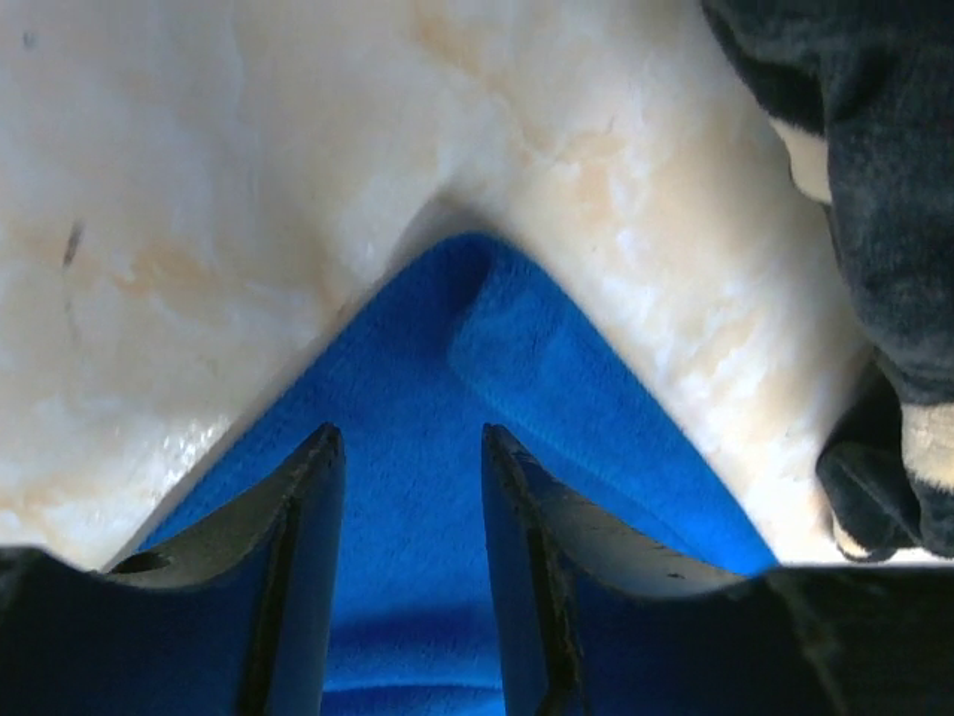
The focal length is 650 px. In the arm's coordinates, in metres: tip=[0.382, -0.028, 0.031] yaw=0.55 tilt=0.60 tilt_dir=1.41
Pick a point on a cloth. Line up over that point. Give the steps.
Cloth: at (468, 351)
Going straight down, the gripper lands at: (383, 408)
Error right in the picture ≈ 0.023 m
Error up in the picture ≈ 0.013 m
Picture right, in the arm's axes = (cos(yaw), sin(yaw)) = (cos(0.55), sin(0.55)) = (0.853, 0.523)
Picture up, in the arm's axes = (-sin(yaw), cos(yaw)) = (-0.523, 0.853)
Move = error right × picture right + error up × picture up = 0.023 × (0.853, 0.523) + 0.013 × (-0.523, 0.853) = (0.013, 0.023) m
Target = tip + move = (0.382, -0.028) + (0.013, 0.023) = (0.395, -0.005) m
Length of the move = √(0.013² + 0.023²) = 0.026 m
Lined up before the move (within 0.02 m)? 0.026 ≥ 0.02, so no
